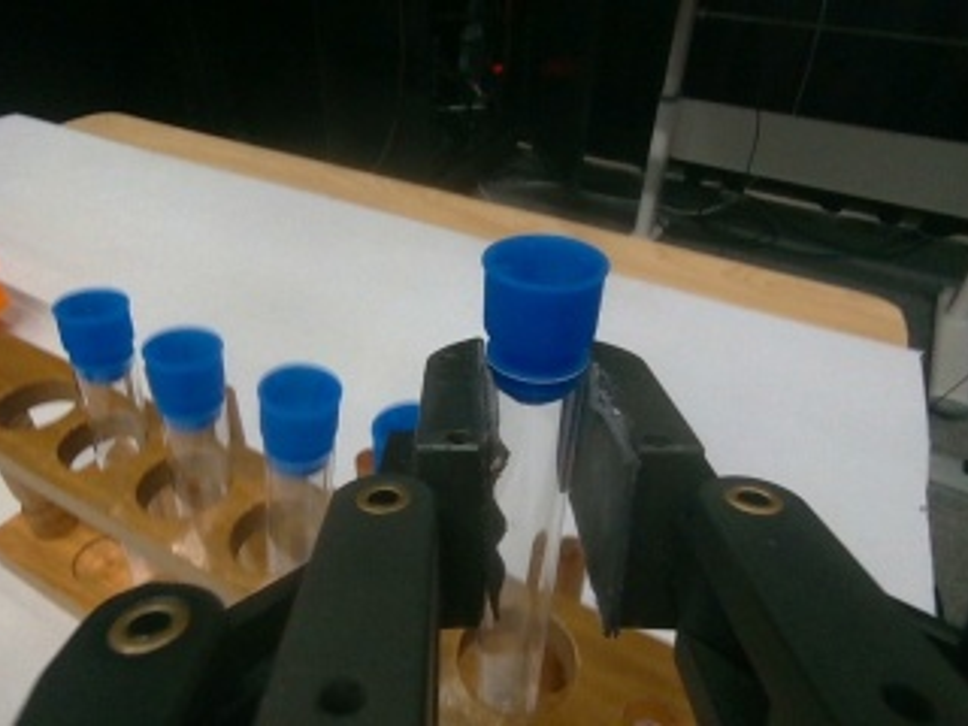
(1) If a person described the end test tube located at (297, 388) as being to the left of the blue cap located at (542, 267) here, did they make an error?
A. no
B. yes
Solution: A. no
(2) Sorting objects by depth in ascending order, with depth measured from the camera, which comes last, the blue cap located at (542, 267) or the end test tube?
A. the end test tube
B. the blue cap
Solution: A. the end test tube
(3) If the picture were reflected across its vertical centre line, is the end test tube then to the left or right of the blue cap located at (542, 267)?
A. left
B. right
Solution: B. right
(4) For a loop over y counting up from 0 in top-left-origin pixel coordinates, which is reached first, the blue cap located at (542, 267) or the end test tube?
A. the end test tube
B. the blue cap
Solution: B. the blue cap
